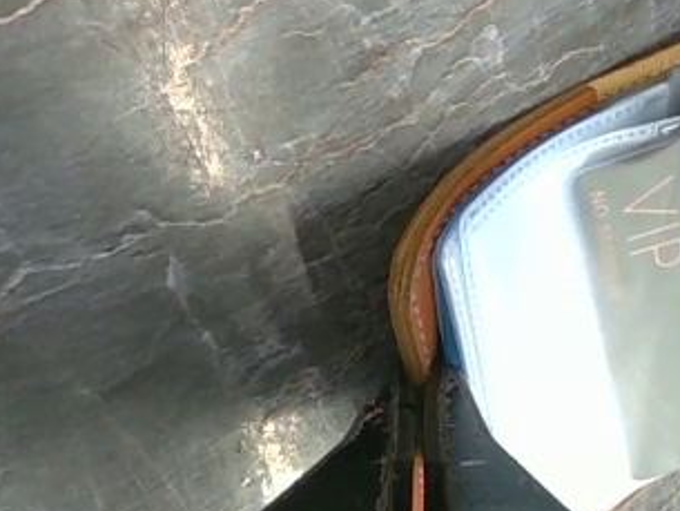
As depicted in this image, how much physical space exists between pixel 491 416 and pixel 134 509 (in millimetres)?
61

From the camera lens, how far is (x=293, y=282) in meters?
0.135

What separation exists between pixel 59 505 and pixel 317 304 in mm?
48

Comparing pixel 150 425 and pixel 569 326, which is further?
pixel 569 326

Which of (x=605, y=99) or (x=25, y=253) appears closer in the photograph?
(x=25, y=253)

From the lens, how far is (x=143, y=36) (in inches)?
4.36

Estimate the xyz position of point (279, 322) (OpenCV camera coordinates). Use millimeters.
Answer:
(-9, 10, 137)

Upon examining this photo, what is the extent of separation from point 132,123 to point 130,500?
0.058 meters

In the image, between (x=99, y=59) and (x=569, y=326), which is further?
(x=569, y=326)

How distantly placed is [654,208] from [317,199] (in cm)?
6.2

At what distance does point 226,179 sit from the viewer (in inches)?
4.85

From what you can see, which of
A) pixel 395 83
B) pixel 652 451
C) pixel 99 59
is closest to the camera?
pixel 99 59

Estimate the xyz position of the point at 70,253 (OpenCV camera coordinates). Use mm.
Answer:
(-34, 0, 117)

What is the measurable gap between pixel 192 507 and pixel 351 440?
0.146 ft

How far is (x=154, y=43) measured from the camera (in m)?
0.112

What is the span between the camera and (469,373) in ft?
0.465

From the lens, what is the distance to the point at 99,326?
0.123m

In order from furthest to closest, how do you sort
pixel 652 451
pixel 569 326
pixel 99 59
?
1. pixel 652 451
2. pixel 569 326
3. pixel 99 59

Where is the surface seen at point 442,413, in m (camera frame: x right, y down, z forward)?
(0.014, 0.022, 0.119)

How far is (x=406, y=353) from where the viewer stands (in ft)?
0.465

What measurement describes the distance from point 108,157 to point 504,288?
6.7 cm

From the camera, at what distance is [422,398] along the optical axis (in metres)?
0.131

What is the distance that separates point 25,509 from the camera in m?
0.128
